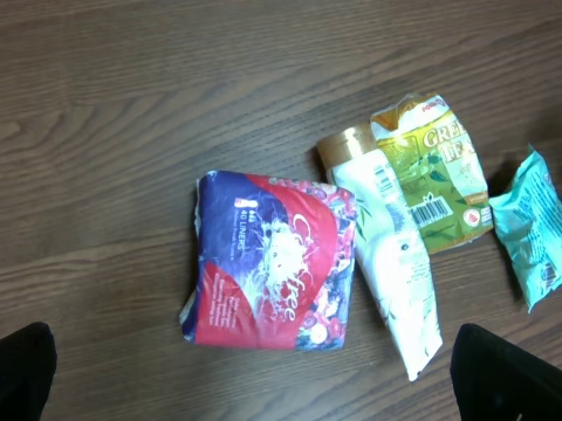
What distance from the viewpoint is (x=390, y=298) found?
31.7cm

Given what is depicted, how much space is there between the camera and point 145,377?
315 millimetres

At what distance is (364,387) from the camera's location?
0.349 m

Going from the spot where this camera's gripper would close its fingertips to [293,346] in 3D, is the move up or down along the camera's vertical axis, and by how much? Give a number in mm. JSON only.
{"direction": "down", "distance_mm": 69}

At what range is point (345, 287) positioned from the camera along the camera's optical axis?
29.8cm

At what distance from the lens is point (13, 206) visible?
0.307 m

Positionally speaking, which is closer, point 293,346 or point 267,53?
point 293,346

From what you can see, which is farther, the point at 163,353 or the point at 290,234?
the point at 163,353

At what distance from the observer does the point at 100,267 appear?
1.034 feet

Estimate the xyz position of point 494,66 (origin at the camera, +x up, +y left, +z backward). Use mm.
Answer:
(145, -213, -400)

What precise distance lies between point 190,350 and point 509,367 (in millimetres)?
292

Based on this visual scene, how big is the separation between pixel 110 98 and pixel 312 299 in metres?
0.247

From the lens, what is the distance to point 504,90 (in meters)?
0.400

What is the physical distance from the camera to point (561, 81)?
412mm

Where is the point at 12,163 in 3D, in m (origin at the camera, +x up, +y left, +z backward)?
(0.041, 0.234, -0.309)

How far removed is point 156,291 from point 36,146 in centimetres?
16.5

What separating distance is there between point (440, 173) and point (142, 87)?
0.275m

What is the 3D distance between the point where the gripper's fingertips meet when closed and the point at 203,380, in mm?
262

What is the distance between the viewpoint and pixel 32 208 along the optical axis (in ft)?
1.014

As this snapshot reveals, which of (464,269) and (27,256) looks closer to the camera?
(27,256)

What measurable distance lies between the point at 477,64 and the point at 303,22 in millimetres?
179

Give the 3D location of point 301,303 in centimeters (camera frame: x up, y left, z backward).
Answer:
(-6.9, -1.5, -28.4)

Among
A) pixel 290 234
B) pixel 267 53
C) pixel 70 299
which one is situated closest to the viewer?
pixel 290 234

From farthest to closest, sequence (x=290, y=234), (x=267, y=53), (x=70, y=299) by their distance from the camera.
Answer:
(x=267, y=53)
(x=70, y=299)
(x=290, y=234)

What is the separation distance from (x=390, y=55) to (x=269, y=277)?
9.96 inches

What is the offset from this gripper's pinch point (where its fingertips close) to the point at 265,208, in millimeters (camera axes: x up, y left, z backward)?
(35, 3, -191)

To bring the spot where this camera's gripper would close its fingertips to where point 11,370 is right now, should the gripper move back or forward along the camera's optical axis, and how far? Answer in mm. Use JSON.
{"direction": "back", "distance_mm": 27}
